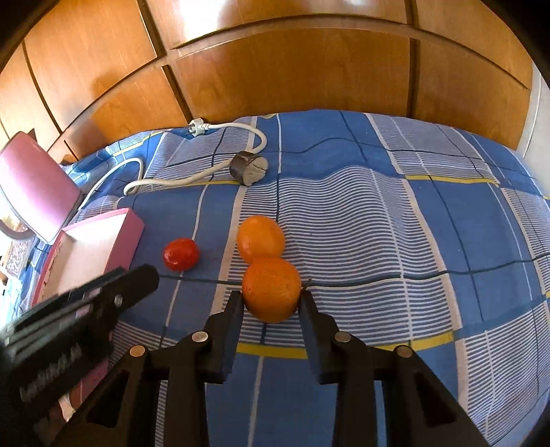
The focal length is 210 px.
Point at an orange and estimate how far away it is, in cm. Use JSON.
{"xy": [272, 283], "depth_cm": 10.8}
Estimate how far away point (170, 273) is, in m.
0.166
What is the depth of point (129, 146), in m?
0.328
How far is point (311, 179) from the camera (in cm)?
19.2
